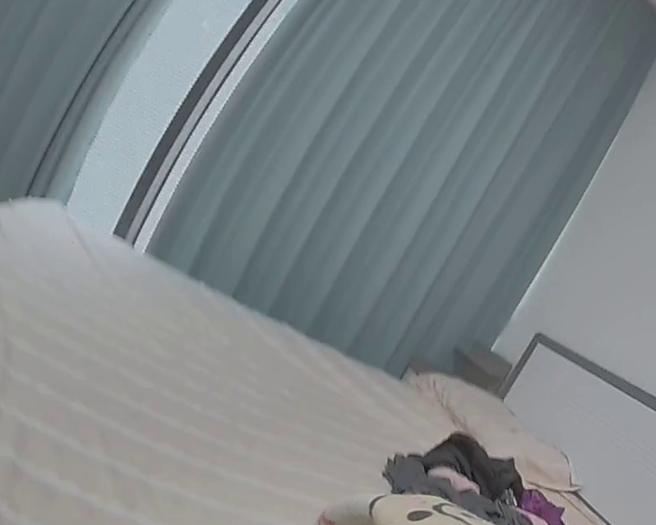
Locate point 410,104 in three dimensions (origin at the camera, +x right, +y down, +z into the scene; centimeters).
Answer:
(34.0, -70.5, 181.9)

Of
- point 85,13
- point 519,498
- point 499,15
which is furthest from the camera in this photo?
point 499,15

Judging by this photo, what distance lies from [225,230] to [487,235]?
120.2cm

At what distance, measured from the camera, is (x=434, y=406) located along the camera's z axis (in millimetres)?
1463

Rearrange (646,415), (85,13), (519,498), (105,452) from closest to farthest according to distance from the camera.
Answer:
(105,452)
(519,498)
(646,415)
(85,13)

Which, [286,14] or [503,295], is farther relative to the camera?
[503,295]

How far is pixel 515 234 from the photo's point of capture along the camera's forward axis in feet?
6.549

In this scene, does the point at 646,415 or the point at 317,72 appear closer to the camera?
the point at 646,415

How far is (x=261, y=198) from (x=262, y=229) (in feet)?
0.424

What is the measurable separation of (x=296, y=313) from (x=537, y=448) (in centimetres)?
114.2

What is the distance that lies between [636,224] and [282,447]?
1705mm

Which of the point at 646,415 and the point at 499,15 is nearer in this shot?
the point at 646,415

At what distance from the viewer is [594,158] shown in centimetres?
197.1

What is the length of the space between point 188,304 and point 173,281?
16.4 cm

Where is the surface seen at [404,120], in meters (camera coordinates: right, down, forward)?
(0.314, -0.629, 1.827)

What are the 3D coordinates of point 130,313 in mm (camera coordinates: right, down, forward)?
(-464, 111, 981)

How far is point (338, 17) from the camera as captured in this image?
172.4cm

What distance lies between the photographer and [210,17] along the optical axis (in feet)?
5.775

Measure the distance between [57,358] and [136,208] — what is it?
51.06 inches

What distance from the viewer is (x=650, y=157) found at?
5.356 ft

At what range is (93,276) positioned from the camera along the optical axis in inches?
41.71

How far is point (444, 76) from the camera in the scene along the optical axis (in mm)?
1815

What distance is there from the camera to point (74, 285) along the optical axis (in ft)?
3.092
